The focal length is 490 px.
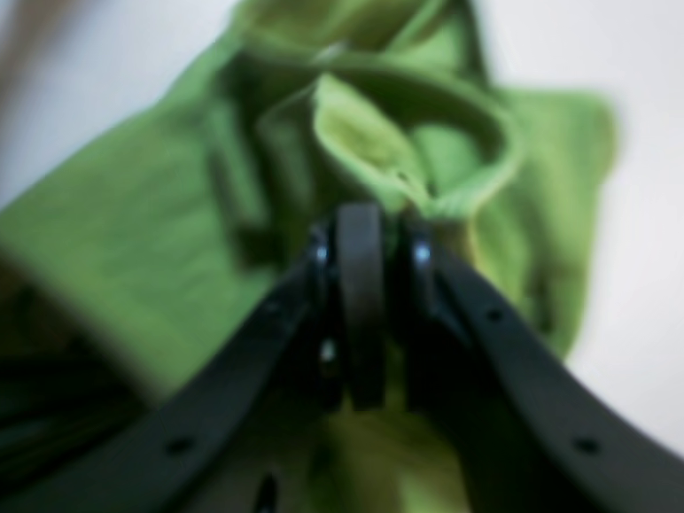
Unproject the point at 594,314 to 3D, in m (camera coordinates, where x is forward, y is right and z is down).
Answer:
(0.222, 0.121, 0.028)

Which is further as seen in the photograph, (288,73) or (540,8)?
(540,8)

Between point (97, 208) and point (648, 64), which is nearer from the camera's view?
point (97, 208)

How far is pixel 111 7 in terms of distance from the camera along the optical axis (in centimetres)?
22.3

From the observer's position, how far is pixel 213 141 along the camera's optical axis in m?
0.19

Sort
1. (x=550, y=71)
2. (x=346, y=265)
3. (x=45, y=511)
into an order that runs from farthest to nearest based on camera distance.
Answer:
(x=550, y=71)
(x=346, y=265)
(x=45, y=511)

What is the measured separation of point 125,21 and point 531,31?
194 mm

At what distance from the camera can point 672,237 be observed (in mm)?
235

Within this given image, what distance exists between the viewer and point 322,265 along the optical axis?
98 mm

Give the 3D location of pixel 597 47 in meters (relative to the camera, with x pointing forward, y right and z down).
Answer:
(0.253, 0.137, -0.112)

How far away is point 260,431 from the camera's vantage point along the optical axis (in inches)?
2.72

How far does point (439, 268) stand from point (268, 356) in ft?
0.13

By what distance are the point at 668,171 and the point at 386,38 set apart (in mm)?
161

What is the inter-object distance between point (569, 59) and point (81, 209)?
0.24 m

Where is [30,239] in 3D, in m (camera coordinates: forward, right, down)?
(0.184, -0.110, -0.006)

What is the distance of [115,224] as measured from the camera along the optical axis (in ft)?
0.61

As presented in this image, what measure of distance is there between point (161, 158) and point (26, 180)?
6.1 cm

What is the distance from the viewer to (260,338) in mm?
81

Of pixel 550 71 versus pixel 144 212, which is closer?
pixel 144 212

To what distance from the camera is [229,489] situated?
0.06m

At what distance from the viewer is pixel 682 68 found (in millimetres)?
257

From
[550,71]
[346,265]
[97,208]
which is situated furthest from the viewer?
[550,71]
